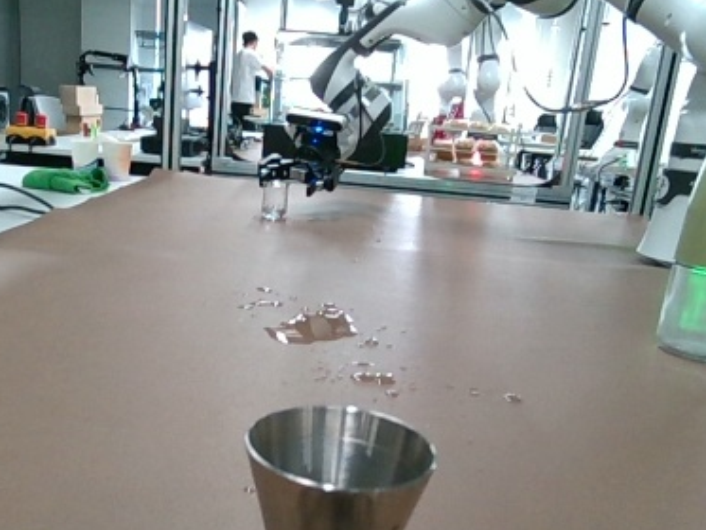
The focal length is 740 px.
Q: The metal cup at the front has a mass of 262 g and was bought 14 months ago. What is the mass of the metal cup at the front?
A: The metal cup at the front has a mass of 262 g.
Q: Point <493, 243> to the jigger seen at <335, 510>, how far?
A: 112 cm
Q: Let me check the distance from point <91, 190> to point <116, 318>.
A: 93 cm
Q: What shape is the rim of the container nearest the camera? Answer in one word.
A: Round
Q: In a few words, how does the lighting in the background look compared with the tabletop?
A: Very bright, partly overexposed
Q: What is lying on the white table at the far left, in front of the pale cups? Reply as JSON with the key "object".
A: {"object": "green cloth"}
